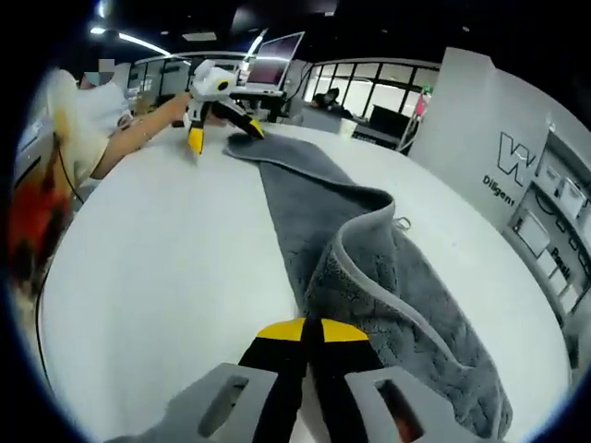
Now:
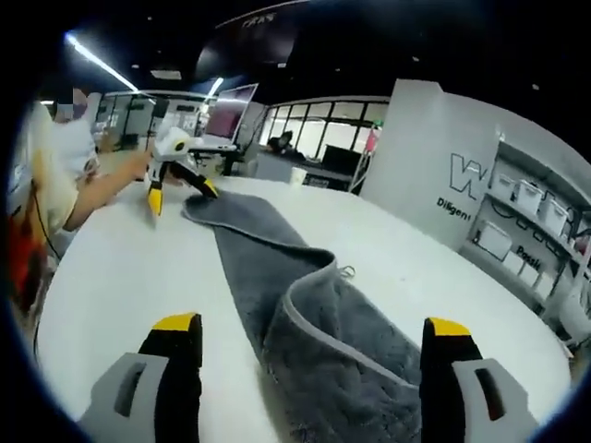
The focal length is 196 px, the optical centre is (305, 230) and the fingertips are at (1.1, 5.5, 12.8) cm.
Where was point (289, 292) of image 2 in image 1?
[340, 234]
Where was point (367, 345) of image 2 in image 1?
[423, 307]
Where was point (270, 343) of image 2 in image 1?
[317, 290]
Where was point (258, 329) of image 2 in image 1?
[303, 273]
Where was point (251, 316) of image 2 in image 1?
[297, 255]
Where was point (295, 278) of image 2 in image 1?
[347, 218]
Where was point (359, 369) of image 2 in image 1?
[415, 334]
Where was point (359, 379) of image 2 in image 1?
[413, 346]
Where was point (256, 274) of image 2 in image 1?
[304, 211]
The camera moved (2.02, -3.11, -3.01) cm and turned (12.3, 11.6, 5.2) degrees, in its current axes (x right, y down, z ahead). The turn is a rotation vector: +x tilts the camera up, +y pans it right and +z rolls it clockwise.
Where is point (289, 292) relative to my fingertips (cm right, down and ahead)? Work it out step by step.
In image 1: (340, 234)
Lens distortion: too large to triangulate
Depth by eye ~ 19.3 cm
Right of the camera ~ -1.7 cm
Down from the camera ~ 6.4 cm
From the fingertips = (right, down, depth) - fingertips = (-1.7, 6.4, 19.3) - (1.1, 5.5, 12.8) = (-2.8, 0.9, 6.5) cm
Is that point where the fingertips would close? no
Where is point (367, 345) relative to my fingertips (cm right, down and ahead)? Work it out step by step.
In image 1: (423, 307)
Lens distortion: too large to triangulate
Depth by eye ~ 18.4 cm
Right of the camera ~ 6.9 cm
Down from the camera ~ 12.9 cm
From the fingertips = (right, down, depth) - fingertips = (6.9, 12.9, 18.4) - (1.1, 5.5, 12.8) = (5.8, 7.4, 5.6) cm
Is that point where the fingertips would close? no
